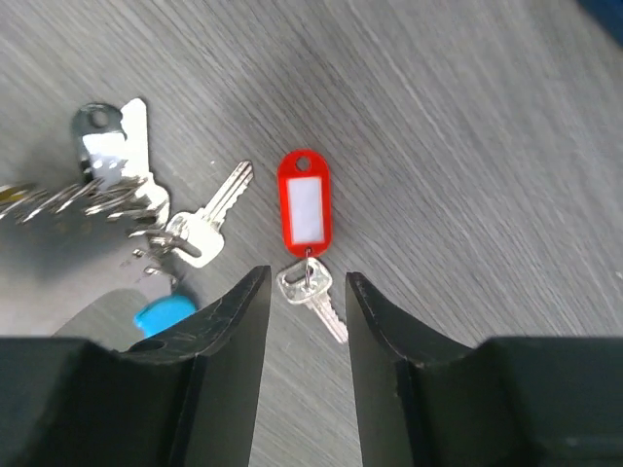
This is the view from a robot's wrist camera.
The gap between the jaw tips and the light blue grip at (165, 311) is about seven centimetres.
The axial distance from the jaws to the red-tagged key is four centimetres.
